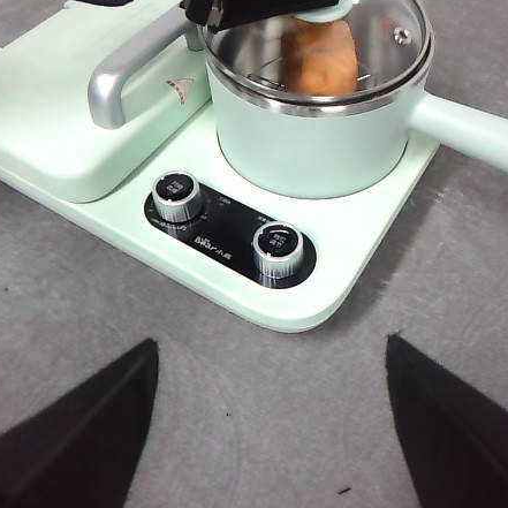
How much up-down offset separates the lid from the TCP's approach line in the tool frame?
Answer:
Around 7.4 cm up, I think.
In the eye-in-hand camera, how far vertically is the grill plate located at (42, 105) from the gripper's approach line?
Answer:
1.7 cm up in the wrist view.
Determine if the steamer is positioned left of the end effector. Answer yes or no.
Answer:
no
How far is the potato from my fingertips?
Answer:
The fingertips are 26.9 cm from the potato.
How big is the sideways gap from the hand to the grill plate, and which way?
Answer:
Something like 17.3 cm left.
Should the hand be moved left or right to match up with the lid?
Answer:
Right, as far as I can tell.
Estimate the vertical offset, in the gripper's frame, from the end-effector axis to the steamer.
Answer:
I'd say 1.3 cm up.
